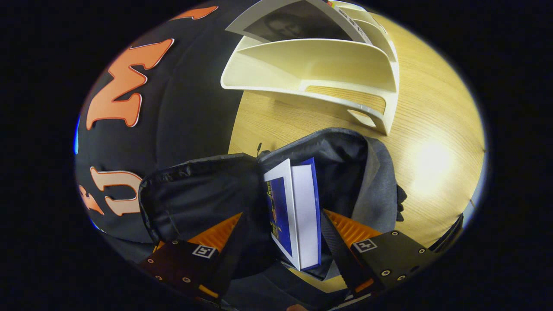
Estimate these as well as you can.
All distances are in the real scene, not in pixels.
Query: The spot at pixel 218,126 and the spot at pixel 261,74: distance? Reply in plain English.
Result: The 3D distance between the spot at pixel 218,126 and the spot at pixel 261,74 comes to 42.0 centimetres.
Query: Is the spot at pixel 173,143 less than 70 centimetres from the camera? (yes/no)
Result: yes
Query: How far does the spot at pixel 289,64 lie from the point of view of this shot? Reply in plain English.
Result: The picture puts the spot at pixel 289,64 at a depth of 21.3 centimetres.
Query: Between the spot at pixel 342,255 and the spot at pixel 173,143, what's the distance? Reply in plain English.
Result: A string stretched from the spot at pixel 342,255 to the spot at pixel 173,143 would measure 61.4 centimetres.
